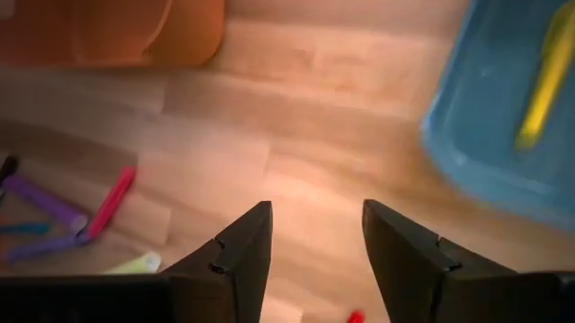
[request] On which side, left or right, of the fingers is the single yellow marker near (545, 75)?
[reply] right
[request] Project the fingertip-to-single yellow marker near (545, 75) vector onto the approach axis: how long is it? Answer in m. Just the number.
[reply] 0.086
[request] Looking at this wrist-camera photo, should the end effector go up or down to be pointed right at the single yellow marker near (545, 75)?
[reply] up
